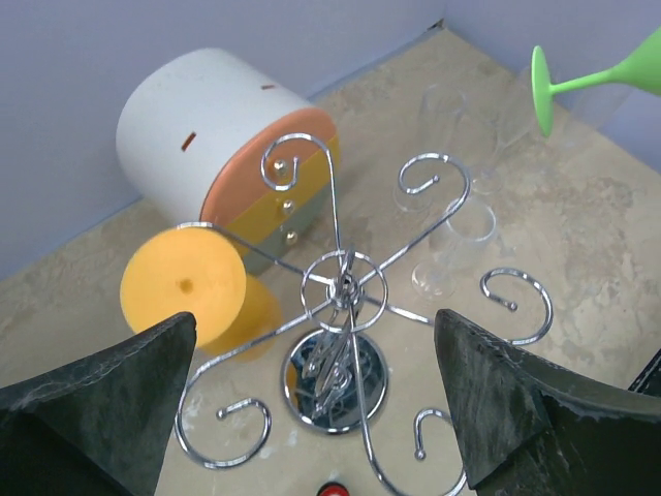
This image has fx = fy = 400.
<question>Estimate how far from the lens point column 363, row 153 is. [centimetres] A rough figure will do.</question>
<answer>73 cm</answer>
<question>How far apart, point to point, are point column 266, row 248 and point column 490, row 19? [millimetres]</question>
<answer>714 mm</answer>
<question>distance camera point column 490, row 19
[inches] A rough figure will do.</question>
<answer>33 in</answer>
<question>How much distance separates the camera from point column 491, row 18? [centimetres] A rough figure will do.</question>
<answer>85 cm</answer>
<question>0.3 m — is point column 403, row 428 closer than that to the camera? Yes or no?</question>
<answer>No</answer>
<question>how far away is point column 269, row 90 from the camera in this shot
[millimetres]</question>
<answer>457 mm</answer>
